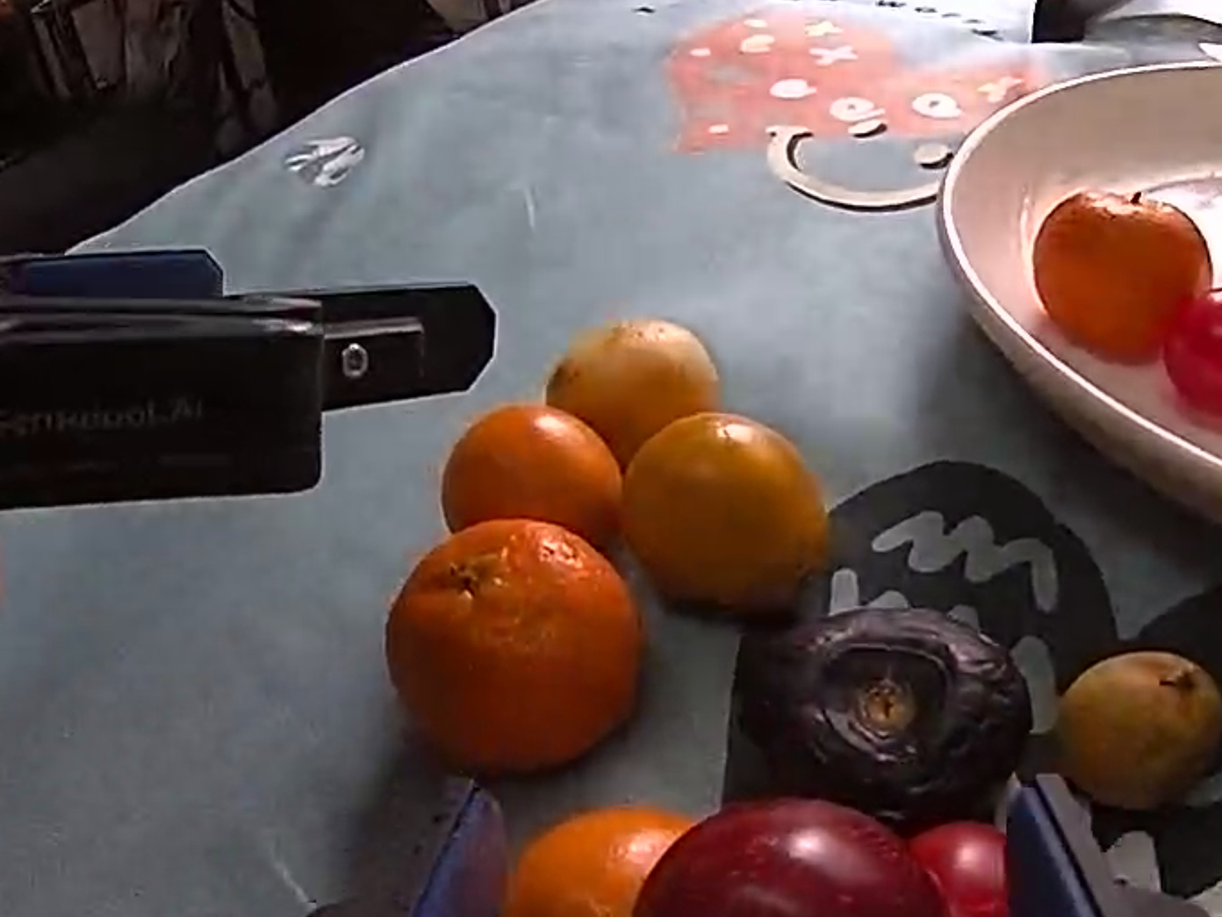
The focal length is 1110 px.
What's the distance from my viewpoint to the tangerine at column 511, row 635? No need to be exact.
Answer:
Looks like 18 cm.
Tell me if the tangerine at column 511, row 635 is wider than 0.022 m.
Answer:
Yes.
